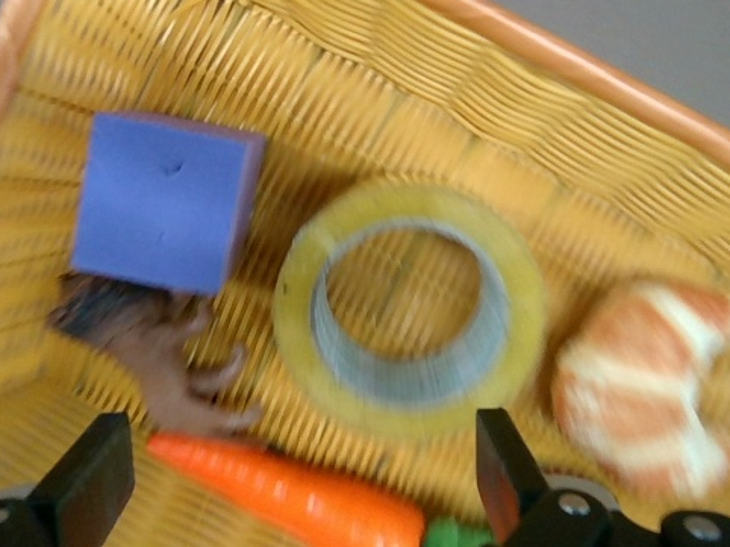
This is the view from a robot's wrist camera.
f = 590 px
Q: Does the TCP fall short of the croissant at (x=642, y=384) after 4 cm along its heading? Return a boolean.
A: True
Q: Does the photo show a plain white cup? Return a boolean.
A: False
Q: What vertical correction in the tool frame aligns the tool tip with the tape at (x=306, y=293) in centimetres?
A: Up: 1.5 cm.
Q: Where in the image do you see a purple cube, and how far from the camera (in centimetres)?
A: (x=165, y=203), 22.4 cm
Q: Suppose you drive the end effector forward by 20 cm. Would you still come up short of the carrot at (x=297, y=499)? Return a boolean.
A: False
